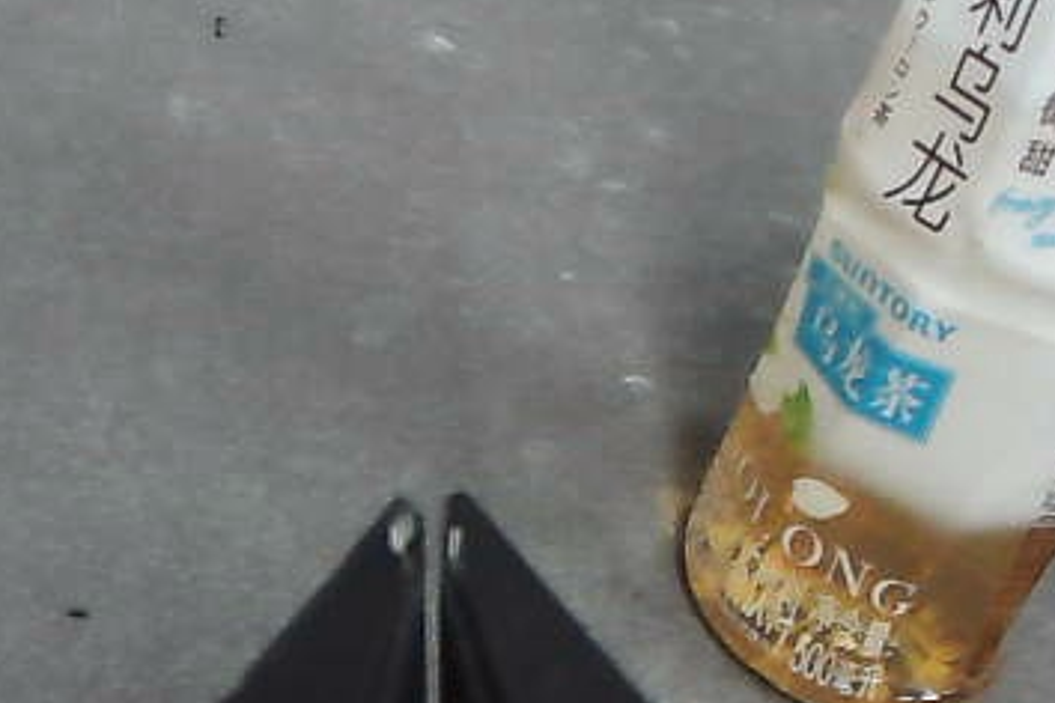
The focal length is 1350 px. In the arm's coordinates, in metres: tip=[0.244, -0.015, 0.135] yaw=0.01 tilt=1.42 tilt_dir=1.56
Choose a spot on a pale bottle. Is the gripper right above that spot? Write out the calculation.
Pale bottle: pixel (1041, 135)
Where the gripper would land: below the picture
Gap right in the picture ~ 0.084 m
Gap up in the picture ~ 0.082 m
Picture right, in the arm's axes = (cos(yaw), sin(yaw)) = (cos(0.01), sin(0.01)) = (1.000, 0.010)
Picture up, in the arm's axes = (-sin(yaw), cos(yaw)) = (-0.010, 1.000)
Move = gap right * picture right + gap up * picture up = 0.084 * (1.000, 0.010) + 0.082 * (-0.010, 1.000) = (0.083, 0.083) m
New position = tip + move = (0.244, -0.015) + (0.083, 0.083) = (0.327, 0.068) m
Distance to move = sqrt(0.083**2 + 0.083**2) = 0.117 m
Lined up (within 0.02 m)? 0.117 >= 0.02, so no
